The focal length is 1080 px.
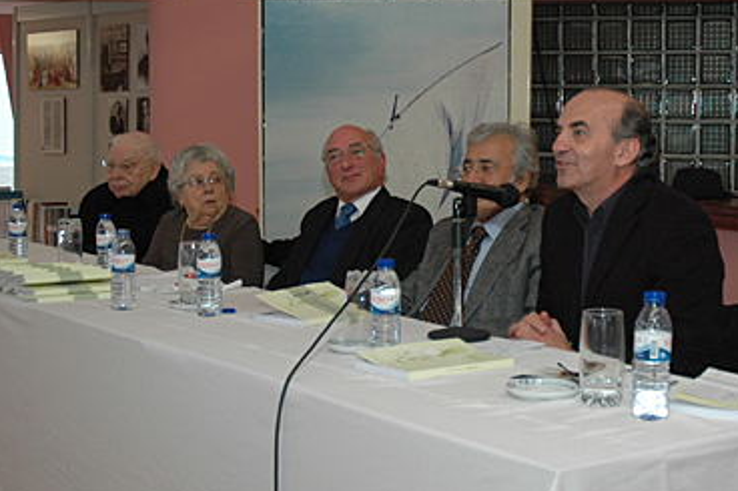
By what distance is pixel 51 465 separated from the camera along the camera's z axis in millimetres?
2748

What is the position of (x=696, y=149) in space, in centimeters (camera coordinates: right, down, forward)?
(209, -61, 674)

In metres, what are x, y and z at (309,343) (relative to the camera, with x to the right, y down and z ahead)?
(-0.13, 0.21, 2.38)

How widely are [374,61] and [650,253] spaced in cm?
339

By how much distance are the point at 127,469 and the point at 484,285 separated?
1.15 m

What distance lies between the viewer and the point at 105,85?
7.78m

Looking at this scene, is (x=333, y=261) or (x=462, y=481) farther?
(x=333, y=261)

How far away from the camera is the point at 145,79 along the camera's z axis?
739 centimetres

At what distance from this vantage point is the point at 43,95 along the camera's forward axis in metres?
8.33

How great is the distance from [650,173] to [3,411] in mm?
1873

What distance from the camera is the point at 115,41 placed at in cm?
766

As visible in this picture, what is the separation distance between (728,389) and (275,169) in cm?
435

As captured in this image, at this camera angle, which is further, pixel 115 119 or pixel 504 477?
pixel 115 119

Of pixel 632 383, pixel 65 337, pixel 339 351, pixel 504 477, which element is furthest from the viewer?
pixel 65 337

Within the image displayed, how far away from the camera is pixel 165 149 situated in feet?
23.3

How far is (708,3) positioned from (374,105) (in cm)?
236

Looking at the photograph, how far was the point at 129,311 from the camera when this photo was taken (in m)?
2.85

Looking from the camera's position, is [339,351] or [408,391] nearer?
[408,391]

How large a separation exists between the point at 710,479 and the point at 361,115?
14.7 feet

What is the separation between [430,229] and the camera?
3705 millimetres

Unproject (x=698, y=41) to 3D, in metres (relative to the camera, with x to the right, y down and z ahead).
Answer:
(2.09, -1.30, 6.68)

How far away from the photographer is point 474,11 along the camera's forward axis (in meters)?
5.78

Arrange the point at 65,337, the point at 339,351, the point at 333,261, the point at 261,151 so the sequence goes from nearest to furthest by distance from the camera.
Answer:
the point at 339,351 < the point at 65,337 < the point at 333,261 < the point at 261,151
